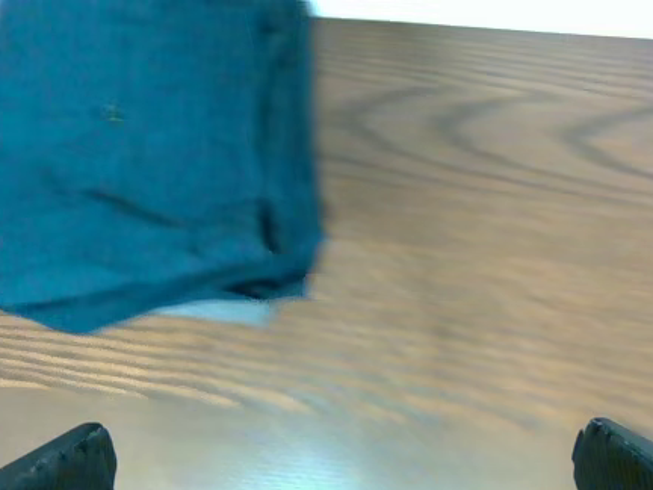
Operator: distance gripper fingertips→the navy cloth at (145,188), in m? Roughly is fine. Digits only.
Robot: 0.33
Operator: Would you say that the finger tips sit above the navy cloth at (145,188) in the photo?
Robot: no
